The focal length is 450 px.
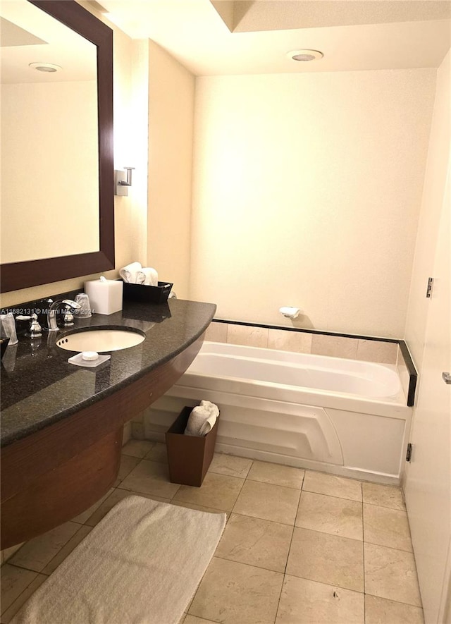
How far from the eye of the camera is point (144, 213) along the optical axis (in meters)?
2.54

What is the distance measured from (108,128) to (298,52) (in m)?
1.14

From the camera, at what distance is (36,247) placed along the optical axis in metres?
1.78

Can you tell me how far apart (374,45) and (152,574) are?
2659mm

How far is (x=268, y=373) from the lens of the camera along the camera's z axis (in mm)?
3129

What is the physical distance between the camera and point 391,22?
6.69 feet

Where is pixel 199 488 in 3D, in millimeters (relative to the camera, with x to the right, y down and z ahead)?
(-136, 911, 2340)

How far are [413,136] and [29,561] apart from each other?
2.97 metres

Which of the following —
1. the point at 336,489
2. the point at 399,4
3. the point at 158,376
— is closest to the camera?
the point at 158,376

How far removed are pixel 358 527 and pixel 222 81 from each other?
2752 mm

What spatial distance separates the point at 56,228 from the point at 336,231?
71.4 inches

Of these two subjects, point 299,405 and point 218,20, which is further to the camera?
point 299,405

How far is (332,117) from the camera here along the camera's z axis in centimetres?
287

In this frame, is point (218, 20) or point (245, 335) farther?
point (245, 335)

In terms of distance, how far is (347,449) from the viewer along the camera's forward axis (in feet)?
8.16

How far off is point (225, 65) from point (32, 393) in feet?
7.79

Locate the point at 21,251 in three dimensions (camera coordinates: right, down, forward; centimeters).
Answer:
(-77, -23, 171)

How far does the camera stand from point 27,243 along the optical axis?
1732 millimetres

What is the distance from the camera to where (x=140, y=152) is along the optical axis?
2469 mm

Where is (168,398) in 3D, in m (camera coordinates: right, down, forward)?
(-0.34, 0.51, 2.69)

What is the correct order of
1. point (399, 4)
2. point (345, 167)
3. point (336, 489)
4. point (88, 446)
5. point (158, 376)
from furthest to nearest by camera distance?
point (345, 167)
point (336, 489)
point (399, 4)
point (158, 376)
point (88, 446)

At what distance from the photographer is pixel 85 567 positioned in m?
1.77

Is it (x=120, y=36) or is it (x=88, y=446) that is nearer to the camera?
(x=88, y=446)
